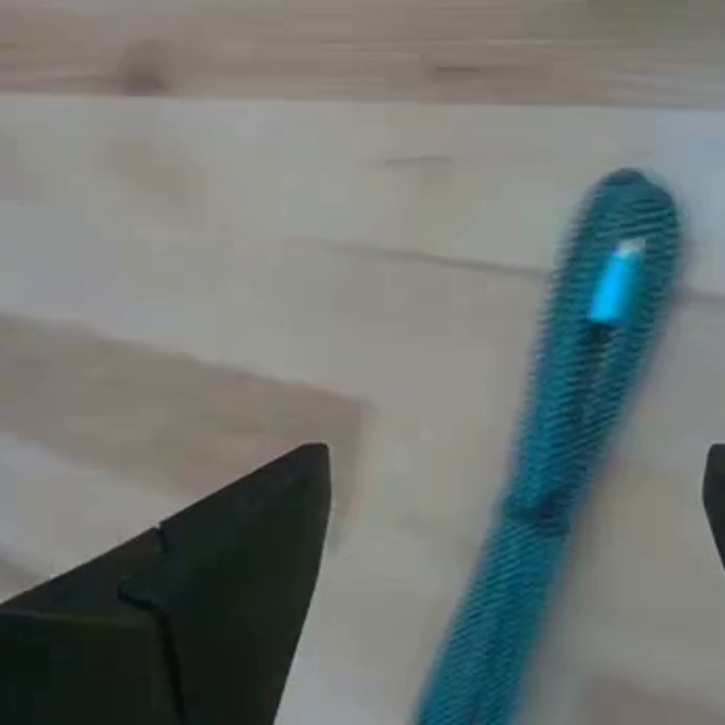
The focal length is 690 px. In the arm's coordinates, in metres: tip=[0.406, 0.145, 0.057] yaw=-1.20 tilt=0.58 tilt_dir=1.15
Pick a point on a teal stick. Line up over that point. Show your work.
Teal stick: pixel (562, 420)
Spot straight below the gripper: (612, 436)
Gap right in the image ≈ -0.012 m
Gap up in the image ≈ 0.005 m
Image right, in the arm's axes = (cos(yaw), sin(yaw)) = (cos(-1.20), sin(-1.20)) = (0.362, -0.932)
Image up, in the arm's axes = (-sin(yaw), cos(yaw)) = (0.932, 0.362)
Move = gap right × image right + gap up × image up = -0.012 × (0.362, -0.932) + 0.005 × (0.932, 0.362) = (0.000, 0.013) m
New position = tip + move = (0.406, 0.145) + (0.000, 0.013) = (0.406, 0.158) m
Distance to move = √(0.000² + 0.013²) = 0.013 m
Lined up before the move (within 0.02 m)? 0.013 < 0.02, so yes
